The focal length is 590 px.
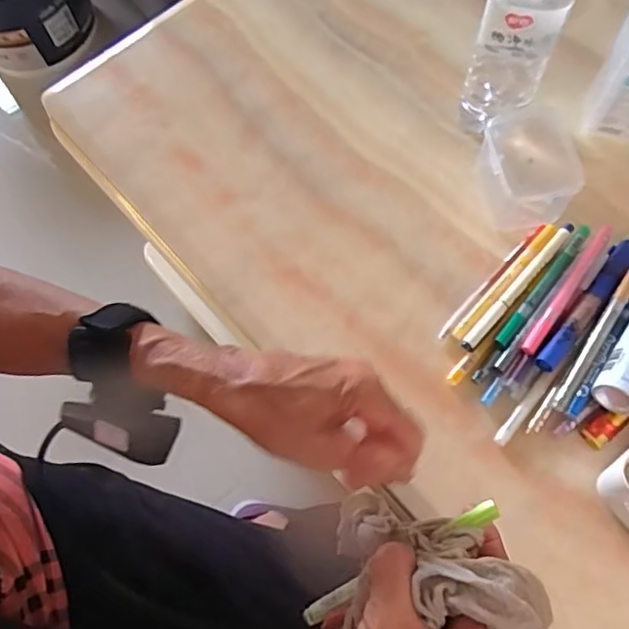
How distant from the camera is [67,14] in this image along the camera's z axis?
1.134 metres

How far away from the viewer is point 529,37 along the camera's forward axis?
449mm

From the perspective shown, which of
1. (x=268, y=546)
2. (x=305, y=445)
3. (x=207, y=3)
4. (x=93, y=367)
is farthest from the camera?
(x=207, y=3)

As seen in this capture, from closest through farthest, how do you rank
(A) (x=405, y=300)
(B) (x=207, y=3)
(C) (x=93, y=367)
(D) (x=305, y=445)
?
(D) (x=305, y=445), (C) (x=93, y=367), (A) (x=405, y=300), (B) (x=207, y=3)

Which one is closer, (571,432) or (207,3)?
(571,432)

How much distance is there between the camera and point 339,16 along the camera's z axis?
62.5cm

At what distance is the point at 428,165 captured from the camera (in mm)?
555

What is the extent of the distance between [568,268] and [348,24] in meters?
0.341

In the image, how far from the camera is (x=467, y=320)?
48.0cm

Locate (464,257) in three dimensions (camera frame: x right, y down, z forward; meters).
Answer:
(0.130, -0.050, 0.514)

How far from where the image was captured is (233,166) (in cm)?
55.2

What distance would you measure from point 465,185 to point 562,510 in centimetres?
29.0

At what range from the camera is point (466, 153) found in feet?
1.828

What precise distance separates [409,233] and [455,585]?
1.007 feet

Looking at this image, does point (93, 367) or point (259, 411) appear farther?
point (93, 367)

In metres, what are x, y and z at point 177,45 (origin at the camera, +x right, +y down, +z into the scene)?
(-0.144, -0.282, 0.618)

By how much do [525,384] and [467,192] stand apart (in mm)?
187

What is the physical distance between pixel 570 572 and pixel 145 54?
24.44 inches

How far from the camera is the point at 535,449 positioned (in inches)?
17.91

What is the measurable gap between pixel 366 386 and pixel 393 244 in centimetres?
23.3

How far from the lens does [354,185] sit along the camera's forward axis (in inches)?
21.40

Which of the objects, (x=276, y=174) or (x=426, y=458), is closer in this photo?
(x=426, y=458)

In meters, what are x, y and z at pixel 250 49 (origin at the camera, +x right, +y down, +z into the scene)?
(-0.065, -0.271, 0.603)
